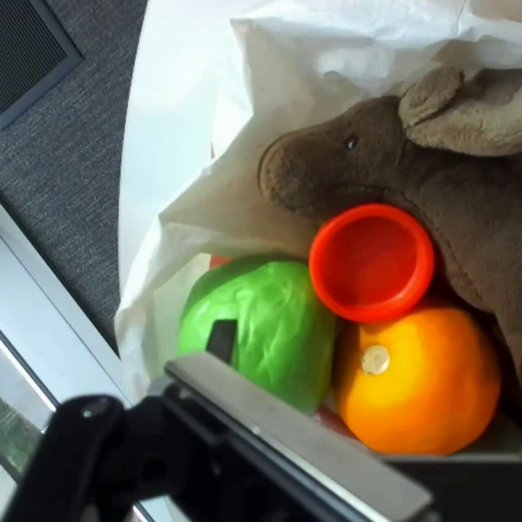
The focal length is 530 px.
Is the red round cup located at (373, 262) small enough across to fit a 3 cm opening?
no
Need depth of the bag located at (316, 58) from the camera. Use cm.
roughly 20.4 cm
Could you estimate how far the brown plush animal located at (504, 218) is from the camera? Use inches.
roughly 8.0 in
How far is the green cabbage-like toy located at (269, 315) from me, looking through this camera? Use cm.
roughly 22.2 cm
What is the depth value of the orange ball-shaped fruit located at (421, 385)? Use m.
roughly 0.219 m
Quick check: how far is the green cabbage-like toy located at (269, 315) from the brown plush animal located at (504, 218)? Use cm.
roughly 10.0 cm
